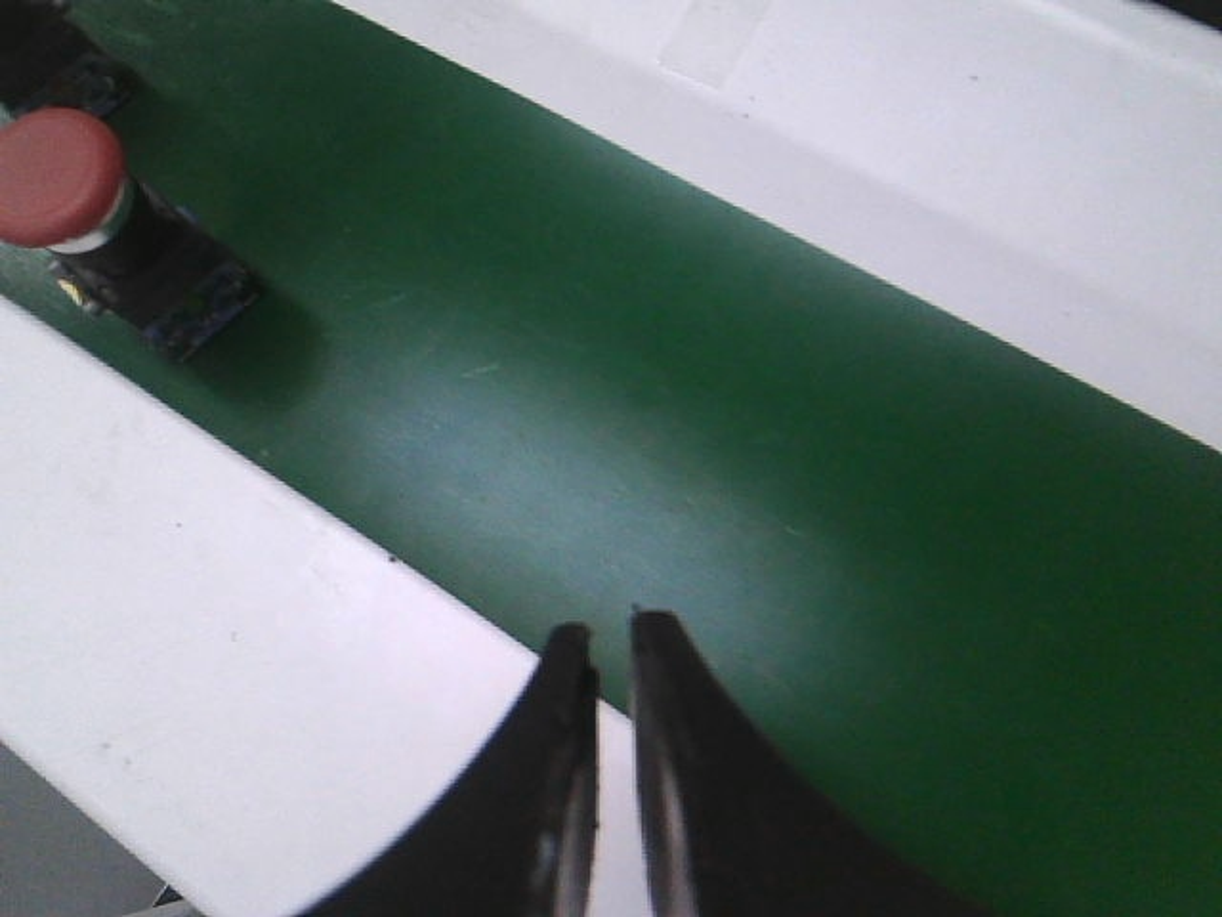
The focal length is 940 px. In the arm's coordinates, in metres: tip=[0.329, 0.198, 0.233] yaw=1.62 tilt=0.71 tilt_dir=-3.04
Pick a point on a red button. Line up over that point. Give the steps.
Red button: pixel (62, 157)
Where the gripper would land: (641, 717)
Gap right in the picture ~ -0.139 m
Gap up in the picture ~ 0.138 m
Picture right, in the arm's axes = (cos(yaw), sin(yaw)) = (cos(1.62), sin(1.62)) = (-0.049, 0.999)
Picture up, in the arm's axes = (-sin(yaw), cos(yaw)) = (-0.999, -0.049)
Move = gap right * picture right + gap up * picture up = -0.139 * (-0.049, 0.999) + 0.138 * (-0.999, -0.049) = (-0.131, -0.146) m
Goal = tip + move = (0.329, 0.198) + (-0.131, -0.146) = (0.198, 0.052) m
Length of the move = sqrt((-0.131)**2 + (-0.146)**2) = 0.196 m
Lined up to begin with (within 0.02 m)? 0.196 >= 0.02, so no
